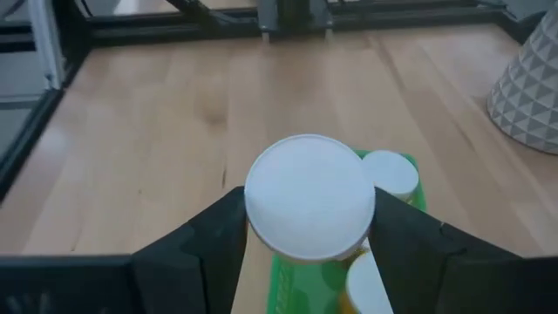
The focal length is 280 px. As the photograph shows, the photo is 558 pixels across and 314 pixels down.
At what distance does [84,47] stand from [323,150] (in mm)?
524

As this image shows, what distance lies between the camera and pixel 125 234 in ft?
0.880

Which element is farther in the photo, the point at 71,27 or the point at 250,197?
the point at 71,27

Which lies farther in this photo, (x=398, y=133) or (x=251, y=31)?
(x=251, y=31)

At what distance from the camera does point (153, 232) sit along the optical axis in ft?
0.880

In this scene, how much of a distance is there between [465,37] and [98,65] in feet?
1.993

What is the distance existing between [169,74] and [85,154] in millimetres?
167

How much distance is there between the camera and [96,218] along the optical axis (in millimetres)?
279

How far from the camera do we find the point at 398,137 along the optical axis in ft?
1.110

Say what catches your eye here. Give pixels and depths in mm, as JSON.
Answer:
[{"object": "potted plant", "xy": [532, 78], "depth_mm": 295}]

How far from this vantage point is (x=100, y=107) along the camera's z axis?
0.381 m

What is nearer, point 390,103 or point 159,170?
point 159,170

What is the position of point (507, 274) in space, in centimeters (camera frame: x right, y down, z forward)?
(3.7, 1.9, 4.5)

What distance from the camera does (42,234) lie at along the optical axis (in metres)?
0.269

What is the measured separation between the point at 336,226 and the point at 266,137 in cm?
25.5

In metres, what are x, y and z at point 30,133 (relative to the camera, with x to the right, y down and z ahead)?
(-0.307, -0.028, 0.348)

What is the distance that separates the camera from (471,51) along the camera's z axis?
449 mm

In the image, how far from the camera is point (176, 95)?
39.4cm
